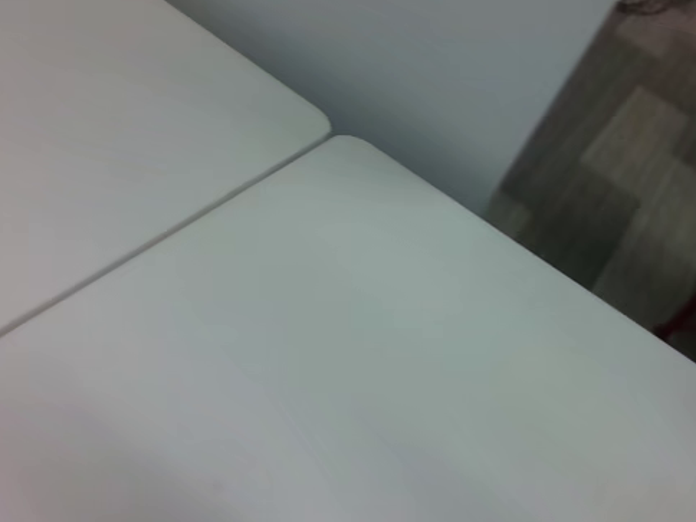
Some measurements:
sensor-to-point at (168,235) distance (metres): 0.59
depth reading for the point at (547,220) (metres): 2.27
the point at (583,203) camera depth (metres): 2.40
the point at (66,173)-the point at (222,417) closer to camera: point at (222,417)
